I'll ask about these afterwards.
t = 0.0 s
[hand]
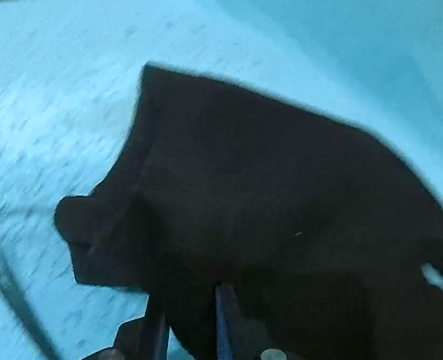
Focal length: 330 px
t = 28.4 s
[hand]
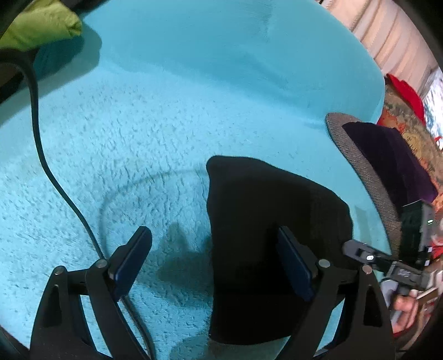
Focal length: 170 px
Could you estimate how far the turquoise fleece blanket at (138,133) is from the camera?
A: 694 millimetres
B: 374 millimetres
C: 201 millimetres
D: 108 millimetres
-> C: 201 millimetres
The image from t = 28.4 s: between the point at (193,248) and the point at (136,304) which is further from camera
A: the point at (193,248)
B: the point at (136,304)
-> A: the point at (193,248)
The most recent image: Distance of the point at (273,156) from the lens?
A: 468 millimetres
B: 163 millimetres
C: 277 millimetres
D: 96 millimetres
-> C: 277 millimetres
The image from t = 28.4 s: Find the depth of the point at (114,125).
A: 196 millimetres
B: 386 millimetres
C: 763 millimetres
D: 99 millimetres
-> A: 196 millimetres
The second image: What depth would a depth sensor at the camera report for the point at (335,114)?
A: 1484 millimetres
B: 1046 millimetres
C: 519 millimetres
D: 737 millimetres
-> C: 519 millimetres
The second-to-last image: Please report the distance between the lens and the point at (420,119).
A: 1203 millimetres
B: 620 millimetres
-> B: 620 millimetres
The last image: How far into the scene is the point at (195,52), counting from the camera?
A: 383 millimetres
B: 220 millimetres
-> A: 383 millimetres
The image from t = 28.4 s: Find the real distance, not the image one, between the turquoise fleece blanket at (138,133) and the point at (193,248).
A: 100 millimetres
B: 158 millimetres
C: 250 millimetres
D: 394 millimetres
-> B: 158 millimetres
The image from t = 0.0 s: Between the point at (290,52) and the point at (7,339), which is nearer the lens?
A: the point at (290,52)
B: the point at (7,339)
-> B: the point at (7,339)
